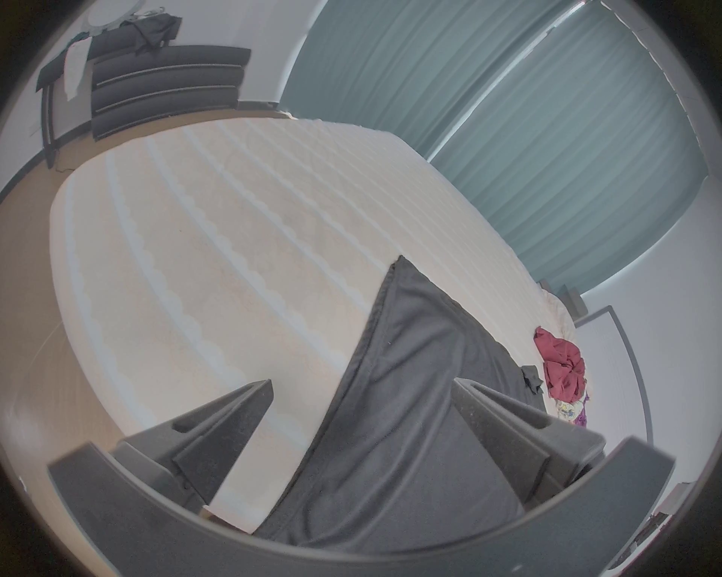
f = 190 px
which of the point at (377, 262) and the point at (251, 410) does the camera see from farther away The point at (377, 262).
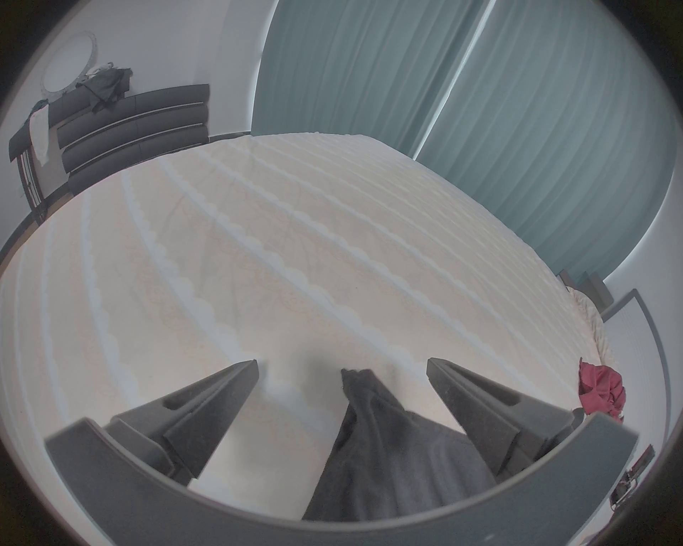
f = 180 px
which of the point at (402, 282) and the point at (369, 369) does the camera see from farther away The point at (402, 282).
